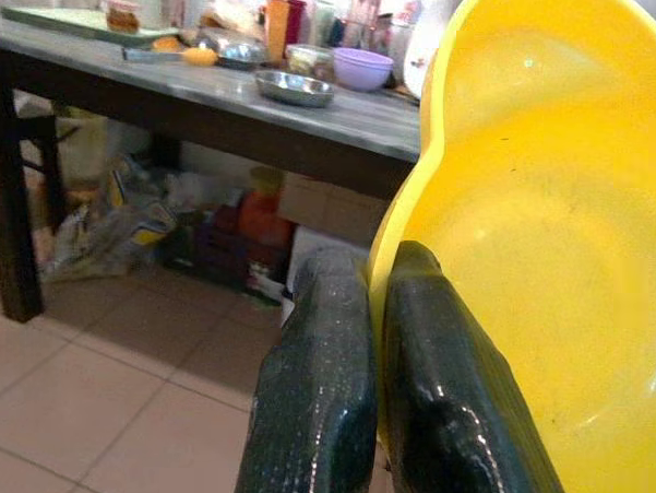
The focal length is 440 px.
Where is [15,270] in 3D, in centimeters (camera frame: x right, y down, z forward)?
(-74.4, 5.7, 105.5)

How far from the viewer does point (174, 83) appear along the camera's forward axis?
69.9cm

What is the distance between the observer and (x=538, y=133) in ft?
0.467

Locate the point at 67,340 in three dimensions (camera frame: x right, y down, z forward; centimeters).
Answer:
(-66.5, 23.9, 113.3)

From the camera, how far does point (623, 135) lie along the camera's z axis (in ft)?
0.481

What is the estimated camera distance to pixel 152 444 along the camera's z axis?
94.7cm

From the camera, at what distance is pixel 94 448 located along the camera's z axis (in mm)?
923

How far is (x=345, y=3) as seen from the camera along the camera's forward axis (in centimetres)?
121.2

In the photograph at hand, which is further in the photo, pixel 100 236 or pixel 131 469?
pixel 100 236

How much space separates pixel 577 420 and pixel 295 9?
1.281 metres

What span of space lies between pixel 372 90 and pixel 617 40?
0.934 metres

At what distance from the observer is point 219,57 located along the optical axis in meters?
0.917

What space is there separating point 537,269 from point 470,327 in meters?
0.089

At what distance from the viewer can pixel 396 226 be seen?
83mm

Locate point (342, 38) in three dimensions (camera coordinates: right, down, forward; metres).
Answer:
(0.039, -0.565, 1.177)

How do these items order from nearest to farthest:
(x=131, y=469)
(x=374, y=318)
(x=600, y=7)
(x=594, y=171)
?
(x=374, y=318)
(x=600, y=7)
(x=594, y=171)
(x=131, y=469)

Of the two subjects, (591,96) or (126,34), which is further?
(126,34)

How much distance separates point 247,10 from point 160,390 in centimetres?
92.4

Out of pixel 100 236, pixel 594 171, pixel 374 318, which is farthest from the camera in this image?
pixel 100 236

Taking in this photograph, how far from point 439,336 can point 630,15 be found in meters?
0.122

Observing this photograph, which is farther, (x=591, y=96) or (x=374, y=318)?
(x=591, y=96)

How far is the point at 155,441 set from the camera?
3.130 feet

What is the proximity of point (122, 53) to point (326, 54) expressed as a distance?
0.436 m
